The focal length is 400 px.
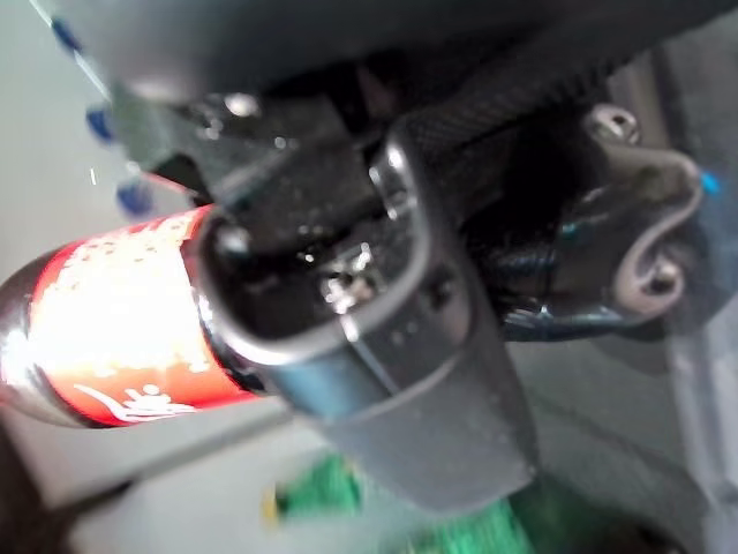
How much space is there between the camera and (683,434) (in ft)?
1.028

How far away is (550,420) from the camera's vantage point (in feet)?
1.133

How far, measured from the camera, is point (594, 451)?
33.4cm

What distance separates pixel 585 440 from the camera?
336 mm

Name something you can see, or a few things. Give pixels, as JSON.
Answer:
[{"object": "red label", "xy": [117, 335]}]
